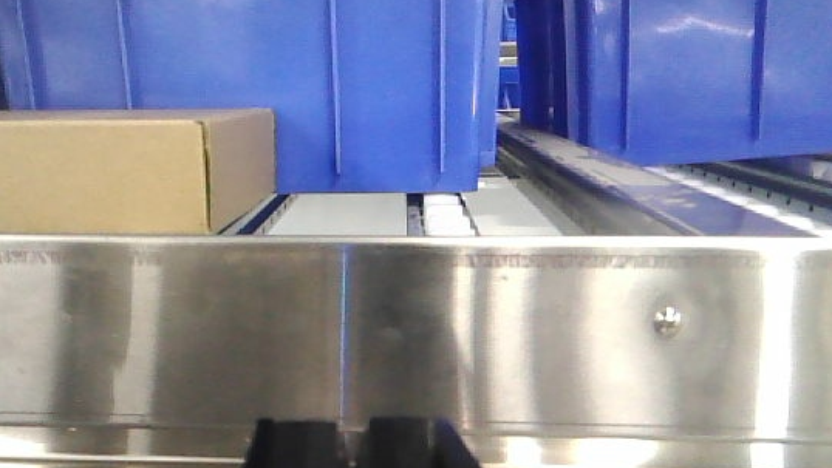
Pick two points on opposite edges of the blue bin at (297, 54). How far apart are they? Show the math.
Physical size ≈ 30.2 cm
Endpoints: (2, 54), (497, 54)
Apparent size = 497 - 2 = 495 px
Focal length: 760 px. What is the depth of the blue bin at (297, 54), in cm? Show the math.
Depth = focal length * physical size / apparent size = 760 * 30.2 / 495 = 46.4 cm
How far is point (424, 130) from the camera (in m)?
0.450
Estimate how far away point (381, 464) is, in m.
0.102
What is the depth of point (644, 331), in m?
0.247
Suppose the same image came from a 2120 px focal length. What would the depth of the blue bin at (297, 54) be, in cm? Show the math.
Depth = focal length * physical size / apparent size = 2120 * 30.2 / 495 = 129.3 cm
